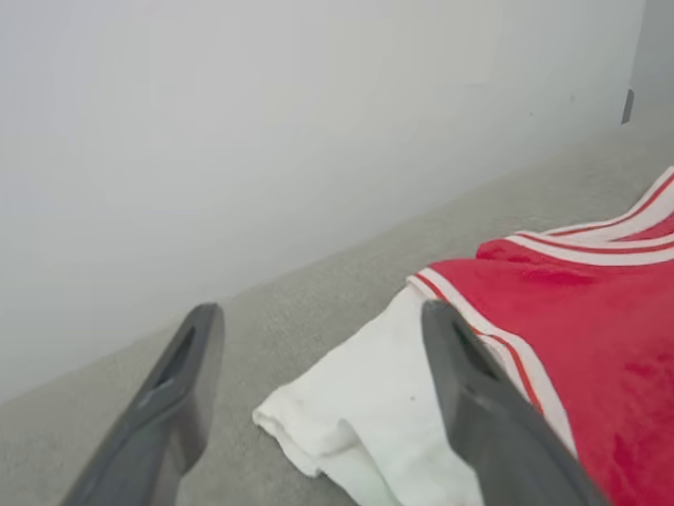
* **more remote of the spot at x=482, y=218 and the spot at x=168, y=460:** The spot at x=482, y=218.
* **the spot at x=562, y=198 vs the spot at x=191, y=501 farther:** The spot at x=562, y=198.
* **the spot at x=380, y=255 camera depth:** 0.360 meters.
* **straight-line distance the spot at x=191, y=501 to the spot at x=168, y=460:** 0.194 meters.
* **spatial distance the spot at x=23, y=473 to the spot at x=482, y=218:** 0.332 meters.
